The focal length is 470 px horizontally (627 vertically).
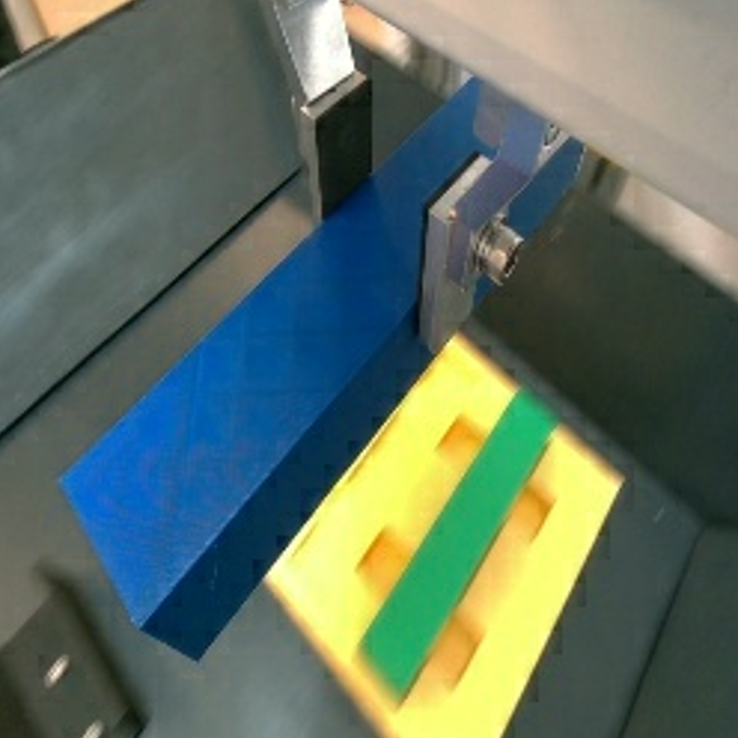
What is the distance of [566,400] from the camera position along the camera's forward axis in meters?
0.47

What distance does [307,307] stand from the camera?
13.2 cm

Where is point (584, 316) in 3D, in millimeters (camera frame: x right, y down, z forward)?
(187, -34, 403)

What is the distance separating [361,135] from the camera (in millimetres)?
143

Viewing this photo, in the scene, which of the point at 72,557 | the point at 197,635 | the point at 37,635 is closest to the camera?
the point at 197,635

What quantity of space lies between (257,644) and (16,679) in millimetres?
187

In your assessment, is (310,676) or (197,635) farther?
(310,676)

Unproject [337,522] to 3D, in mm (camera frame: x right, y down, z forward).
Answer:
(-25, 91, 369)

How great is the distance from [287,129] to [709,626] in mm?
579

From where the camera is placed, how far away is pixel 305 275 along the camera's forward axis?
0.451 ft

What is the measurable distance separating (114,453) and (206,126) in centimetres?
50.1

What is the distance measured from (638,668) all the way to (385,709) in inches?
8.45

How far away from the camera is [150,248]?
512mm

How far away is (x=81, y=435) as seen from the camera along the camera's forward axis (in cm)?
45.2

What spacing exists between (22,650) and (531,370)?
49.0 cm

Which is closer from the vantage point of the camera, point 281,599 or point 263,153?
point 281,599

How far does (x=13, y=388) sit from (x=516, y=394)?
0.48m

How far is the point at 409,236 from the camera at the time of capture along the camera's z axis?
0.14 metres

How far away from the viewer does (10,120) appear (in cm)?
44.6

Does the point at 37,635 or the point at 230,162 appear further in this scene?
the point at 230,162

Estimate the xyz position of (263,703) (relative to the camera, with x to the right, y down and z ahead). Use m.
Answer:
(-0.083, 0.197, 0.361)

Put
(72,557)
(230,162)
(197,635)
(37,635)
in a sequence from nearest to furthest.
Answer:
(197,635)
(37,635)
(72,557)
(230,162)

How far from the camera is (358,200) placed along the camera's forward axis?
0.15 meters
